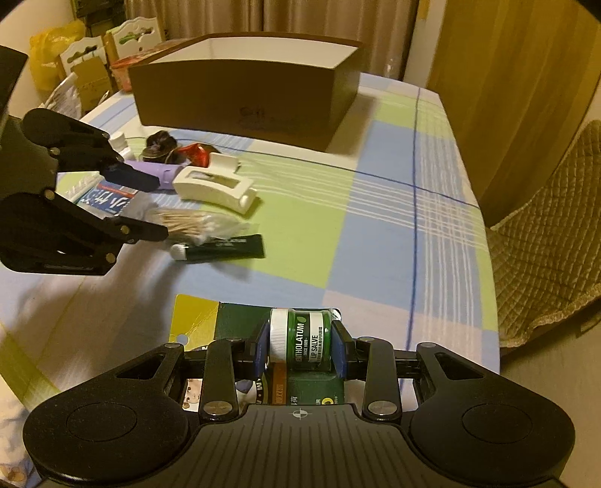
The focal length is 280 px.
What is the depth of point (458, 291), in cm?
22.8
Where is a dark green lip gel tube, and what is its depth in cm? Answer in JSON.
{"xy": [243, 246], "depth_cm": 24.0}
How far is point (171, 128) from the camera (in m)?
0.387
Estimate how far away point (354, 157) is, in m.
0.344
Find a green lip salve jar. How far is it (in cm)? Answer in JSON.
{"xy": [299, 334], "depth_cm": 13.5}
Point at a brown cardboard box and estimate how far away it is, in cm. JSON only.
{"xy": [289, 88], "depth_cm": 28.8}
